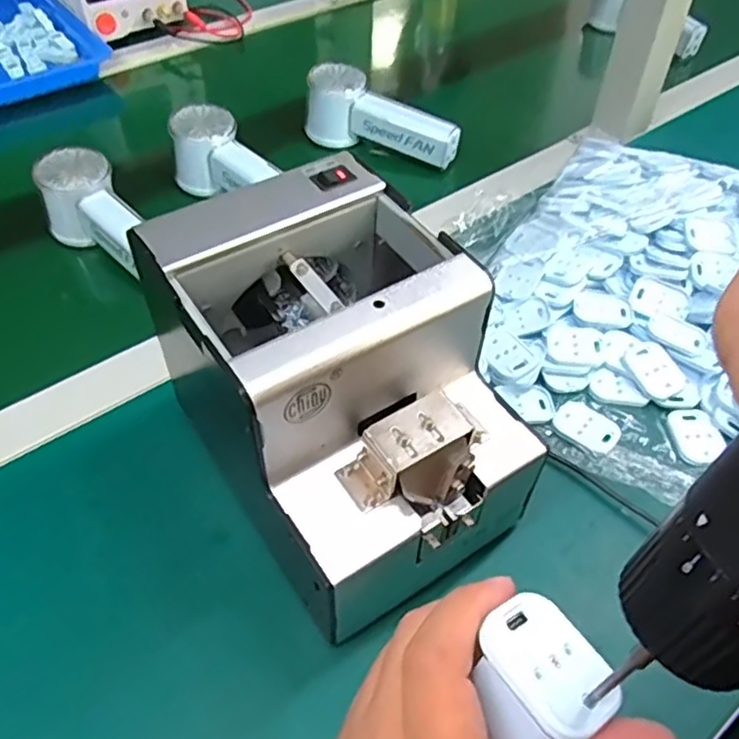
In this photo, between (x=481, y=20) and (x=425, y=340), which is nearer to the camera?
(x=425, y=340)

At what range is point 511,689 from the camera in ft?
0.599

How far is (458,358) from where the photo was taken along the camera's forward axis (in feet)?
1.133

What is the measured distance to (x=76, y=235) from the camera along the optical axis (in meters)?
0.540

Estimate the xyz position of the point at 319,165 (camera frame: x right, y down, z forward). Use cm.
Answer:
(-2.6, -10.6, 34.8)

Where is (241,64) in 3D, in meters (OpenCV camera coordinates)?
(-0.193, -0.461, 1.013)

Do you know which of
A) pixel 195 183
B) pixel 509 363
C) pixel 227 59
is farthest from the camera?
pixel 227 59

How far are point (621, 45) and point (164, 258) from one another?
496mm

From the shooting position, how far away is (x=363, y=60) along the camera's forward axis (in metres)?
1.032

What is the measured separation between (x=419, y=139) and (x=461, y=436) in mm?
400

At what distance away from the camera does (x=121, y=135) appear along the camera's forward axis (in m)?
0.868

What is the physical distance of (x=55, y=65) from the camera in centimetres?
75.6

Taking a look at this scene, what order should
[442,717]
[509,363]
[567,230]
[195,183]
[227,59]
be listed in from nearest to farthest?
1. [442,717]
2. [509,363]
3. [567,230]
4. [195,183]
5. [227,59]

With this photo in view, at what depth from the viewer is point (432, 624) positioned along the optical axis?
19.3 centimetres

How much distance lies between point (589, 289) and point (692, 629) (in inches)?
14.95

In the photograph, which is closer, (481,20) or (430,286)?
(430,286)

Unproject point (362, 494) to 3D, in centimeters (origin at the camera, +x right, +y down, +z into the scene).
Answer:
(-0.3, 5.6, 29.9)

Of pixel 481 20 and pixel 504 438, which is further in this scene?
pixel 481 20

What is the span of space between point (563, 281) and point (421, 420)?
0.780 feet

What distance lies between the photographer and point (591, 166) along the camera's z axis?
0.549 m

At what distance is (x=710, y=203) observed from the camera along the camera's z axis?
0.510 meters

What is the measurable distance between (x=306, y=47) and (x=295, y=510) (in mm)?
919

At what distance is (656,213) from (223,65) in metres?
0.749
